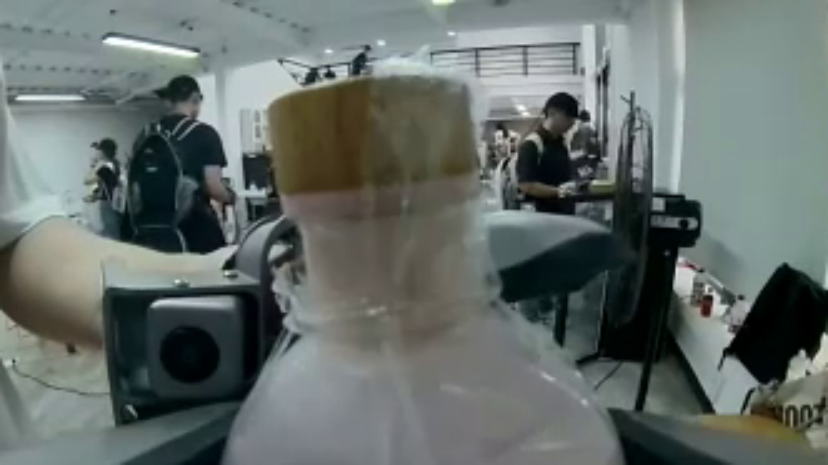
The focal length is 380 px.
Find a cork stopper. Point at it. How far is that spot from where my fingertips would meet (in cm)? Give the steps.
Where the fingertips would meet: at (414, 408), depth ≈ 10.7 cm
Cork stopper: at (371, 131), depth ≈ 7.2 cm
Forward = object depth − fingertip depth = 7.2 − 10.7 = -3.5 cm
Right of the fingertips ≈ -0.6 cm
Down from the fingertips ≈ -7.2 cm
Distance = √(forward² + right² + down²) = √((-3.5)² + (-0.6)² + (-7.2)²) = 8.0 cm
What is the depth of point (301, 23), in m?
4.330
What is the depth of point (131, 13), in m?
3.063
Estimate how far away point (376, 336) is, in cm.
7.6
